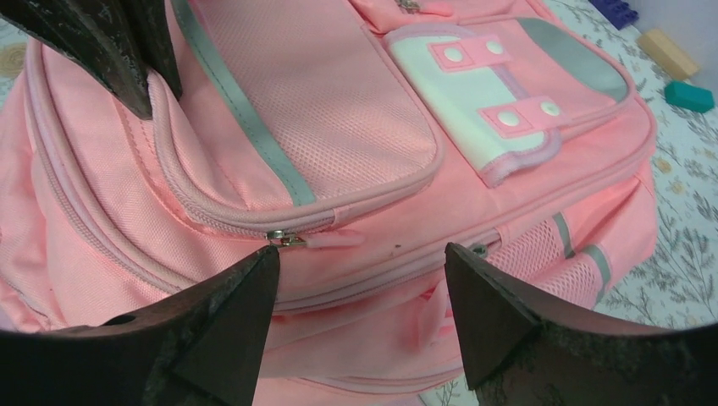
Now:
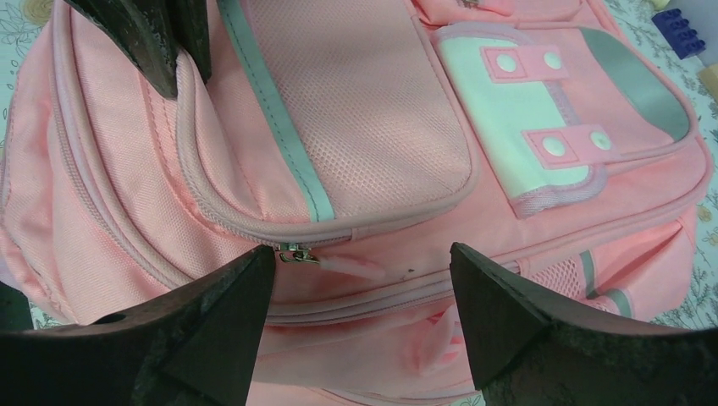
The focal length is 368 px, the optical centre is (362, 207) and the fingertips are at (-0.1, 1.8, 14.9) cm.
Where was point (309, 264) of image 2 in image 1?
[297, 247]
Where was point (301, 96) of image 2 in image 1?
[269, 102]
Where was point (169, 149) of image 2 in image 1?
[151, 162]
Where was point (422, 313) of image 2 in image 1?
[415, 289]
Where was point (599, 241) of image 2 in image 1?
[568, 202]
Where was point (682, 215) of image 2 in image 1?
[639, 170]
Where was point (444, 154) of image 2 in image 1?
[410, 137]
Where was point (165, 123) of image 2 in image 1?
[144, 140]
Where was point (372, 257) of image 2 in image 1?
[358, 234]
